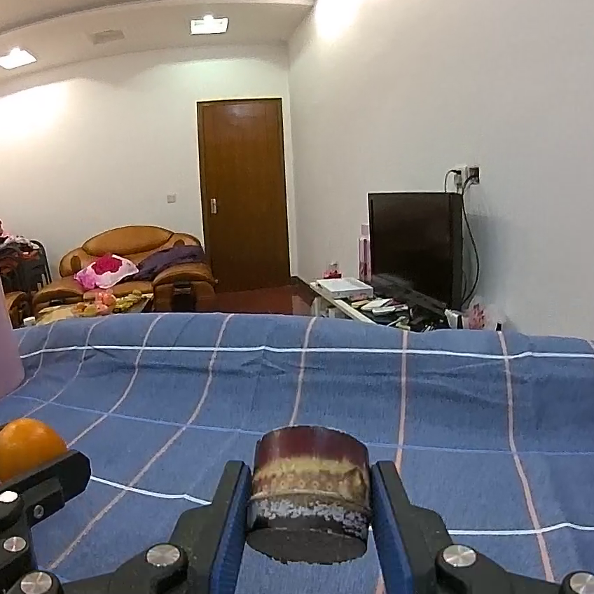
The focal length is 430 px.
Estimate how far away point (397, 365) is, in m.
0.36
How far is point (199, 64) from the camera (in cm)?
359.8
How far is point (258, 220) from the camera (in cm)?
434.8
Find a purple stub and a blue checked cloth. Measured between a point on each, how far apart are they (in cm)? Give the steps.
Purple stub: at (310, 491), depth ≈ 10.2 cm
Blue checked cloth: at (520, 437), depth ≈ 30.6 cm
Gap in the image plane ≈ 17.1 cm
Depth gap = 30.6 - 10.2 = 20.4 cm
Distance = √(gap in the image plane² + depth gap²) = √(17.1² + 20.4²) = 26.6 cm
